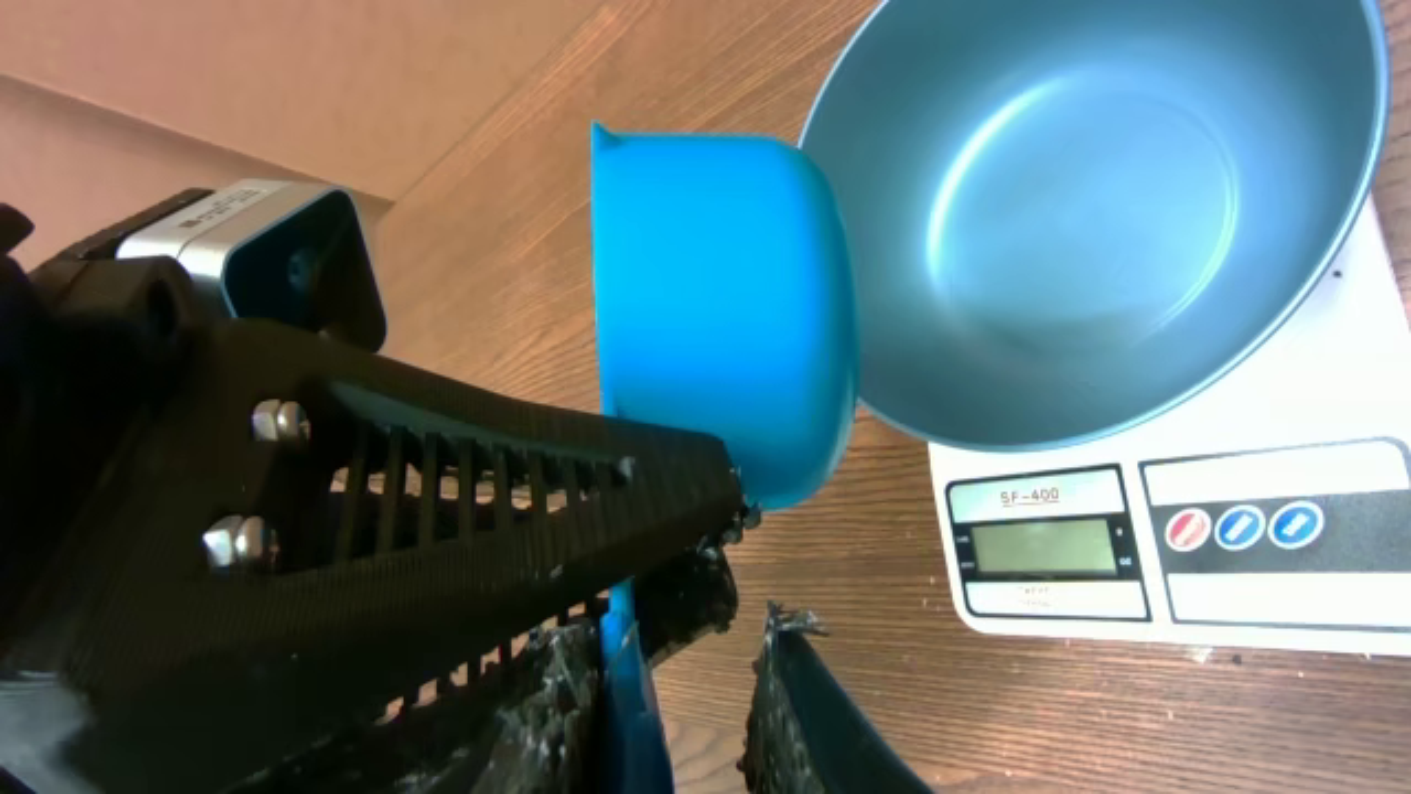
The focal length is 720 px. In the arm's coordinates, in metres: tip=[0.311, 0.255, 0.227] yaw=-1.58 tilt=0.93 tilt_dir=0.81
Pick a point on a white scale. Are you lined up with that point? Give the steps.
White scale: at (1202, 530)
Spot straight below the gripper: (1143, 563)
Gap right in the image ~ 0.018 m
Gap up in the image ~ 0.011 m
Image right, in the arm's axes = (cos(yaw), sin(yaw)) = (cos(-1.58), sin(-1.58)) = (-0.009, -1.000)
Image up, in the arm's axes = (-sin(yaw), cos(yaw)) = (1.000, -0.009)
Move = gap right * image right + gap up * image up = 0.018 * (-0.009, -1.000) + 0.011 * (1.000, -0.009) = (0.011, -0.018) m
Goal = tip + move = (0.311, 0.255) + (0.011, -0.018) = (0.322, 0.237) m
Distance to move = sqrt(0.011**2 + (-0.018)**2) = 0.021 m
Lined up (within 0.02 m)? 0.021 >= 0.02, so no
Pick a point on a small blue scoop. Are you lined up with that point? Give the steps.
Small blue scoop: at (722, 276)
Spot straight below the gripper: (1143, 563)
Gap right in the image ~ -0.016 m
Gap up in the image ~ 0.060 m
Image right, in the arm's axes = (cos(yaw), sin(yaw)) = (cos(-1.58), sin(-1.58)) = (-0.009, -1.000)
Image up, in the arm's axes = (-sin(yaw), cos(yaw)) = (1.000, -0.009)
Move = gap right * image right + gap up * image up = -0.016 * (-0.009, -1.000) + 0.060 * (1.000, -0.009) = (0.060, 0.015) m
Goal = tip + move = (0.311, 0.255) + (0.060, 0.015) = (0.371, 0.270) m
Distance to move = sqrt(0.060**2 + 0.015**2) = 0.062 m
Lined up (within 0.02 m)? 0.062 >= 0.02, so no
